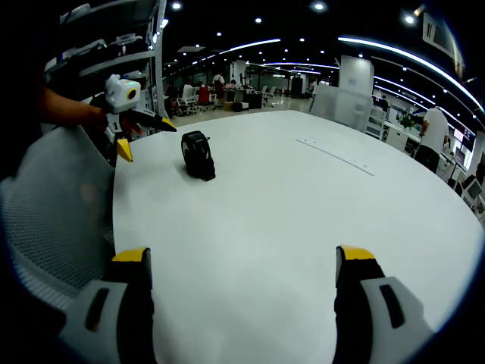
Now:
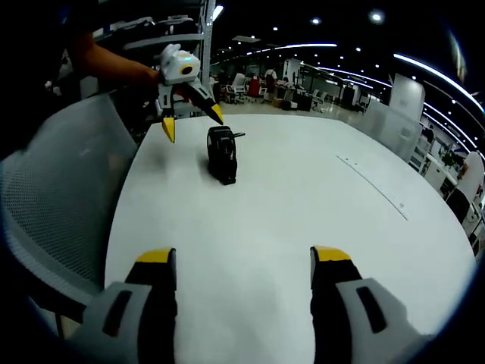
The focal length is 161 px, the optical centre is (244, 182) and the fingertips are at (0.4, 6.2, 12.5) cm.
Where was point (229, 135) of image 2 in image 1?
[202, 137]
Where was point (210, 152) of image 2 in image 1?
[186, 156]
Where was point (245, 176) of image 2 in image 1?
[221, 171]
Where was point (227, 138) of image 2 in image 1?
[201, 140]
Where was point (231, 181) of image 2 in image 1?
[212, 176]
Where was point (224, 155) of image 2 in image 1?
[201, 155]
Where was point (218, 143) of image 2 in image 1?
[194, 145]
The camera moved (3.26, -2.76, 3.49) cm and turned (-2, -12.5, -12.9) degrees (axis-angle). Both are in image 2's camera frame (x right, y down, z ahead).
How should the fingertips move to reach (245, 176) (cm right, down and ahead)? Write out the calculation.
Match in image 1: (221, 171)
Lens distortion: small
Without the rotation = (221, 171) rotated by (2, 12.5, 12.9) degrees = (260, 165)
Parallax in x = 260 - 245 = 15 px
Pixels from centre = 260 - 244 = 16 px
Depth = (focal length · move right - pixels from centre · move ahead) / parallax = (161 · 3.26 - 16 · 3.49) / 15 = (524.86 - 55.84) / 15 = 469.02 / 15 = 31.3 cm
Right of the camera = (x - centre x) · depth / focal length = (245 - 244) · 31.3 / 161 = 0.2 cm
Down from the camera = (y - centre y) · depth / focal length = (176 - 182) · 31.3 / 161 = -1.2 cm
Offset = (right, down, depth) - fingertips = (0.2, -1.2, 31.3) - (0.4, 6.2, 12.5) = (-0.2, -7.4, 18.8) cm
Is that point where the fingertips would close? no
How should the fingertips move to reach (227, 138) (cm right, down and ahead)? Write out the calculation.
Match in image 1: (201, 140)
Lens distortion: too large to triangulate
Depth by eye ≈ 28.0 cm
Right of the camera ≈ -3.0 cm
Down from the camera ≈ -7.9 cm
Offset = (right, down, depth) - fingertips = (-3.0, -7.9, 28.0) - (0.4, 6.2, 12.5) = (-3.4, -14.1, 15.5) cm
Is that point where the fingertips would close? no
